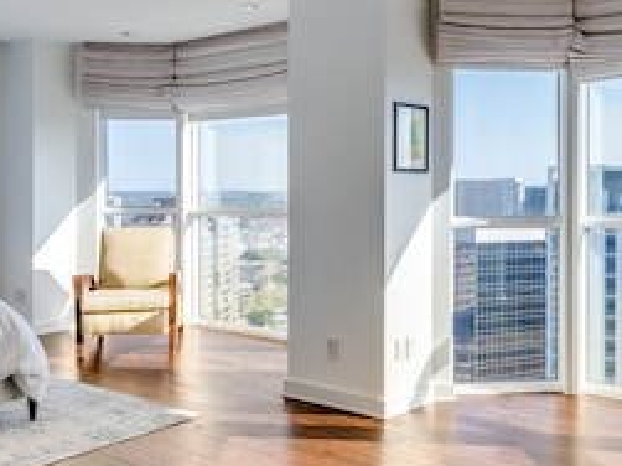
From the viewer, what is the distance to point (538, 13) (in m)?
4.10

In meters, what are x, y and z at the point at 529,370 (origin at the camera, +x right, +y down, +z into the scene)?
(1.28, 0.79, 4.49)

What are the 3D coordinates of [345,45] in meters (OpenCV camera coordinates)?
(0.20, -1.02, 4.15)

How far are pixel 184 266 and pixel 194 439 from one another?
123 inches

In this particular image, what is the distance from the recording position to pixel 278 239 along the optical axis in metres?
6.21

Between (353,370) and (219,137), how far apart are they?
299 cm

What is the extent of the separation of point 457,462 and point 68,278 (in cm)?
432

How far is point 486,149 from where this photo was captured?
4393 millimetres

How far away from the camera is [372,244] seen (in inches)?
160

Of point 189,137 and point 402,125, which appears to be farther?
point 189,137

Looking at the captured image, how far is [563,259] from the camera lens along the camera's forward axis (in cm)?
434

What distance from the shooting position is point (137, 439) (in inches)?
153

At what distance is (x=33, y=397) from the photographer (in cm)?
416

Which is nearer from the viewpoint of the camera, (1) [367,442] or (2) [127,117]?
(1) [367,442]

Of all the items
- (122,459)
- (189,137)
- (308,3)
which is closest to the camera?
(122,459)

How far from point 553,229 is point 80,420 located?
2727 mm

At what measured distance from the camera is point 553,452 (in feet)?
11.4

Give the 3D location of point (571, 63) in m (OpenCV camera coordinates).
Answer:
(1.46, -0.95, 4.14)

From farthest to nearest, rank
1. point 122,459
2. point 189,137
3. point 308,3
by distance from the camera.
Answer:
point 189,137 → point 308,3 → point 122,459

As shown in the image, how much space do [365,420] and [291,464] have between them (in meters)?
0.70

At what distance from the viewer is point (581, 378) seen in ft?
14.4

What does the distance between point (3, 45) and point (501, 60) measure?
4509mm
